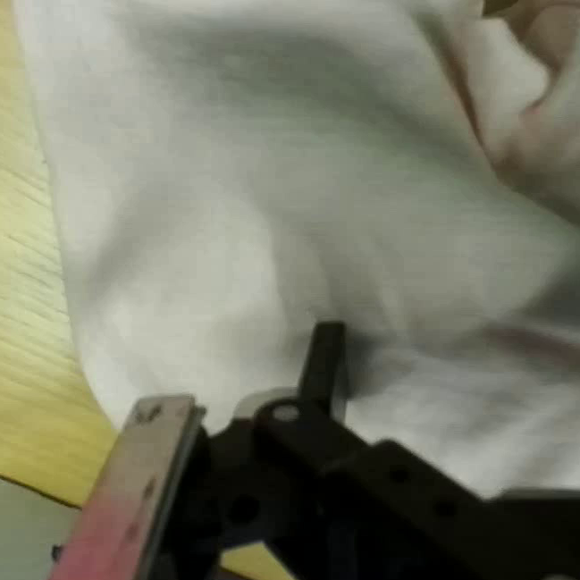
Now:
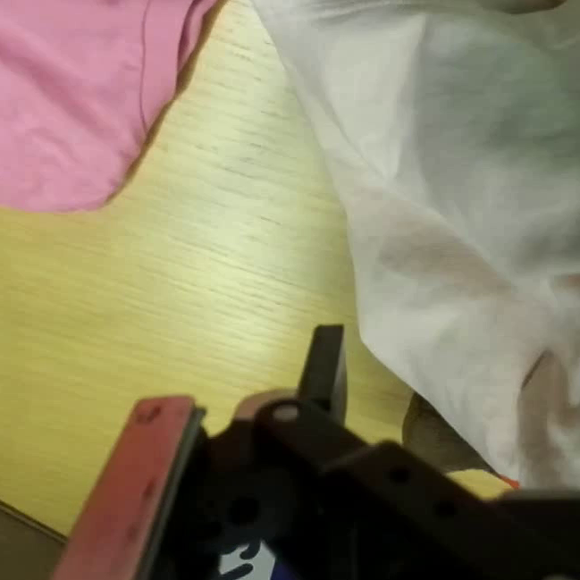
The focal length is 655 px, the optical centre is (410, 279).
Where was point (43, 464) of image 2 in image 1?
out of view
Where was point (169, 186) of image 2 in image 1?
out of view
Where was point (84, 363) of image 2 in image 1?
out of view
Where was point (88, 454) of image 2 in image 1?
out of view
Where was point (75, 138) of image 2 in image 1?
out of view
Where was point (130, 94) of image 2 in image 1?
out of view
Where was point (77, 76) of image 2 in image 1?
out of view
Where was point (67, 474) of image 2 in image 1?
out of view
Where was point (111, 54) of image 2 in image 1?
out of view
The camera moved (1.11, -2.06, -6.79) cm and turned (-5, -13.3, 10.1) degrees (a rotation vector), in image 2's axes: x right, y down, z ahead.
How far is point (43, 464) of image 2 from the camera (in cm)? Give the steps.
Match in image 1: out of view, so can't triangulate
Estimated depth ≈ 35.1 cm
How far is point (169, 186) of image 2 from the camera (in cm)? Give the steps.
Match in image 1: out of view, so can't triangulate
Estimated depth ≈ 28.2 cm
